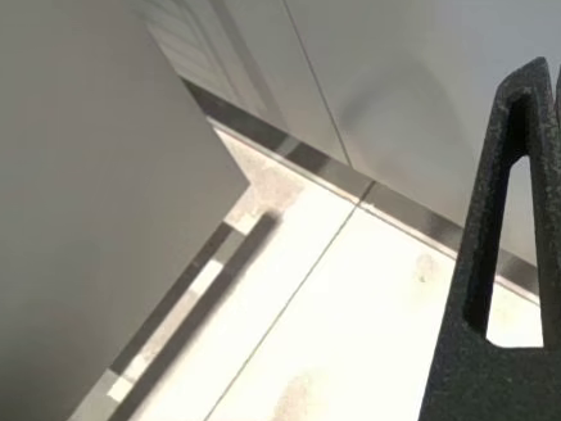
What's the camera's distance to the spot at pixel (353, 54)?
about 61.2 cm
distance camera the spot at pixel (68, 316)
about 79.5 cm
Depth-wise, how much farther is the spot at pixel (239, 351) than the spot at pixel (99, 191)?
about 20.9 cm
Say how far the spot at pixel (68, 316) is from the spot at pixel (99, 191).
about 13.6 cm
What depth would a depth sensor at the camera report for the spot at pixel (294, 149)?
about 97.6 cm
